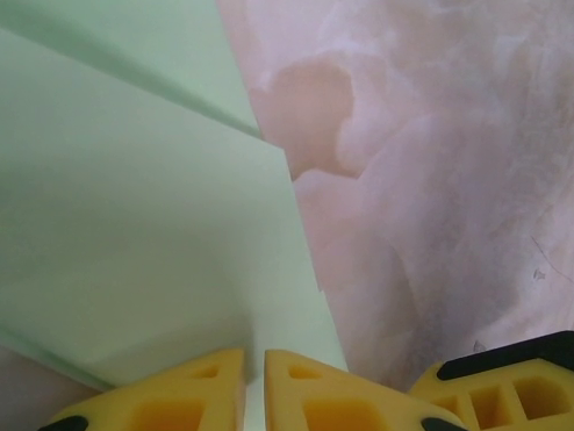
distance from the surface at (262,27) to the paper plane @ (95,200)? Approx. 4.5 centimetres
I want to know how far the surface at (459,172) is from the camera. Approx. 14.6 centimetres
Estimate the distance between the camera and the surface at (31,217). Approx. 6.4 centimetres
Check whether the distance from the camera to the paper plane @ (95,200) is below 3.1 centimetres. No
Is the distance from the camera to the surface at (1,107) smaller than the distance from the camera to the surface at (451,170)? Yes
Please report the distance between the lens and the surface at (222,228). Approx. 8.7 centimetres
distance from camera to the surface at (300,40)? Approx. 9.3 centimetres
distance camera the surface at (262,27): Approx. 8.6 centimetres
